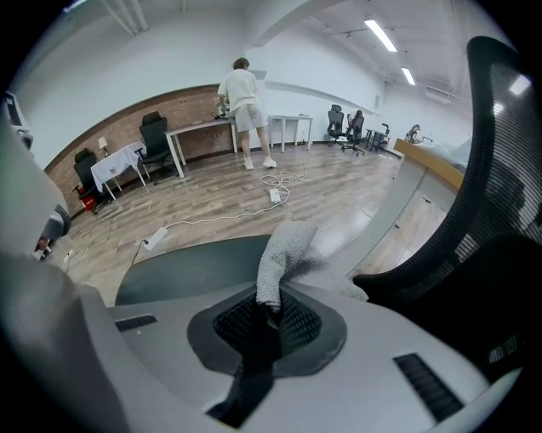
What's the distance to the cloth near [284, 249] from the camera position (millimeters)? 111 millimeters.
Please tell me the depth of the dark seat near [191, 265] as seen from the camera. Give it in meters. 0.120 meters.
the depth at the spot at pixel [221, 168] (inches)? 76.1 inches.
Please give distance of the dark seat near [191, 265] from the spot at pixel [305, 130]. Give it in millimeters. 3794 millimeters.
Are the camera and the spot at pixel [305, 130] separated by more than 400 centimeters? No.
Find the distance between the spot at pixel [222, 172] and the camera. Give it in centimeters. 183.7 centimeters.
